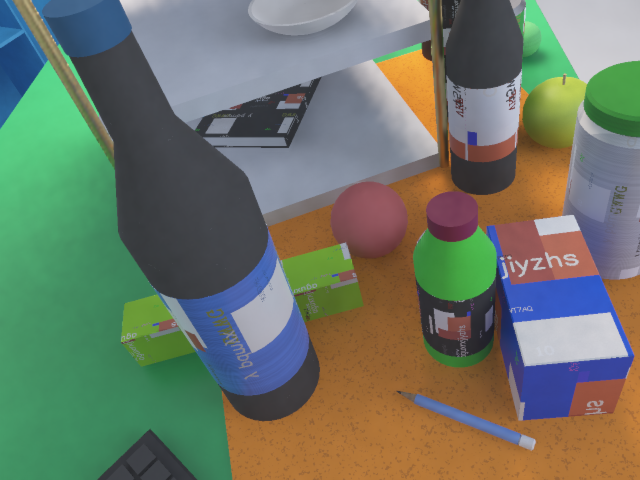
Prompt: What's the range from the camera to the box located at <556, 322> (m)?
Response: Estimated at 0.341m.

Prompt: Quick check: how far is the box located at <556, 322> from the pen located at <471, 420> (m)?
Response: Approximately 0.090m.

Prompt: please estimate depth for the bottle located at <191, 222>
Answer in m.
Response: 0.277m.

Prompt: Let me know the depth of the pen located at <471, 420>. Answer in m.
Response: That's 0.377m.

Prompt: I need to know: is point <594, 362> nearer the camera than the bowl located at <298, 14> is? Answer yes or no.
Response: yes

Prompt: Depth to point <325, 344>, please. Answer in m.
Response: Roughly 0.450m.

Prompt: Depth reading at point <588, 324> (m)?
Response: Estimated at 0.336m.

